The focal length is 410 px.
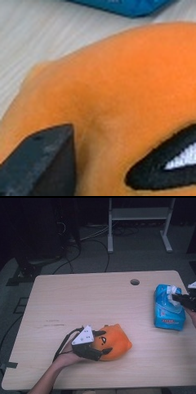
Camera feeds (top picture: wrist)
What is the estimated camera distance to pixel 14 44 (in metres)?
0.326

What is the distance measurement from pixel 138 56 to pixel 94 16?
247 mm

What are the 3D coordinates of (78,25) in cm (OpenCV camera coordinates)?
(-1.3, -5.6, 33.5)

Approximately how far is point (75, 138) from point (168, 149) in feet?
0.080

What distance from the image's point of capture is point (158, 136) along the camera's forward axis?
87 millimetres

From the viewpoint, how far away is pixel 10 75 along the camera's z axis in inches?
11.56

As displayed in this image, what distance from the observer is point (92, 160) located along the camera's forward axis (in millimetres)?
93

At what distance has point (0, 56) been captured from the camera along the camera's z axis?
1.033ft

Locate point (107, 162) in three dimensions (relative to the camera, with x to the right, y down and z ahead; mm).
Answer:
(2, 14, 90)

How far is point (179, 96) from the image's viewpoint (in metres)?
0.091

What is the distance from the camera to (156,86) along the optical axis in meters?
0.095

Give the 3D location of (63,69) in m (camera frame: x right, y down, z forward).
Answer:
(-0.009, -0.008, 0.117)

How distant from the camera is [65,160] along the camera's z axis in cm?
8.8

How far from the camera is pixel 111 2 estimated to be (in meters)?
0.333

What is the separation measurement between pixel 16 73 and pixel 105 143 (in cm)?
21.0
